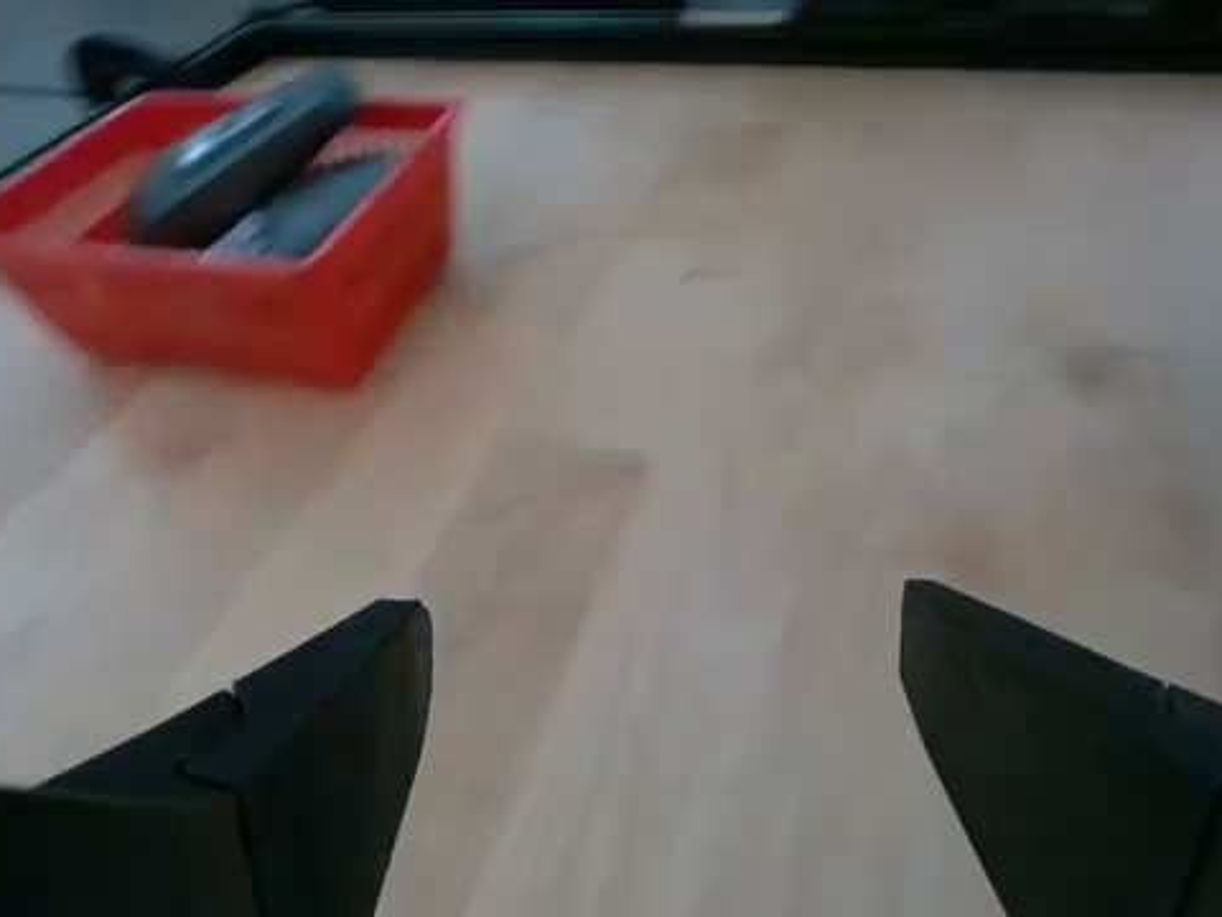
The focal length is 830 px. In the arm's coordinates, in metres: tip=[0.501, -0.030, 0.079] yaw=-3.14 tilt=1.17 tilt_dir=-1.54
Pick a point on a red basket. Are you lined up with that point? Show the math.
Red basket: at (210, 233)
Where the gripper would land if lowered straight down: (669, 859)
Gap right in the picture ≈ -0.154 m
Gap up in the picture ≈ 0.215 m
Picture right, in the arm's axes = (cos(yaw), sin(yaw)) = (cos(-3.14), sin(-3.14)) = (-1.000, -0.002)
Picture up, in the arm's axes = (-sin(yaw), cos(yaw)) = (0.002, -1.000)
Move = gap right · picture right + gap up · picture up = -0.154 · (-1.000, -0.002) + 0.215 · (0.002, -1.000) = (0.154, -0.215) m
Target = tip + move = (0.501, -0.030) + (0.154, -0.215) = (0.655, -0.245) m
Distance to move = √(0.154² + (-0.215)²) = 0.264 m
Lined up (within 0.02 m)? 0.264 ≥ 0.02, so no
